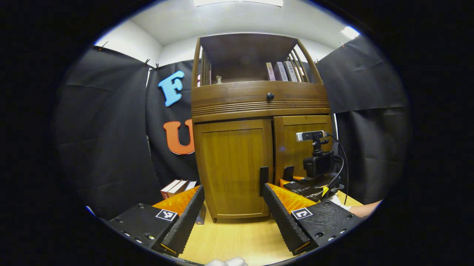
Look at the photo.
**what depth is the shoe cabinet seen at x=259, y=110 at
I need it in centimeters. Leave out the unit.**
37.1

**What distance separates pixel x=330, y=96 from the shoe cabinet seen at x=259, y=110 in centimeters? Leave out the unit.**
103.4

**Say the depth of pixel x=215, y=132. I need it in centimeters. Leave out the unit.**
38.3

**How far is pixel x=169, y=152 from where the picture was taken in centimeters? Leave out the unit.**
82.1

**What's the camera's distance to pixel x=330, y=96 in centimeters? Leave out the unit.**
83.8

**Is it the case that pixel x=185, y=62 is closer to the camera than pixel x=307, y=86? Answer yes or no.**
No.

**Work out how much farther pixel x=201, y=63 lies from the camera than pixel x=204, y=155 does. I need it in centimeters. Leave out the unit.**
8.2

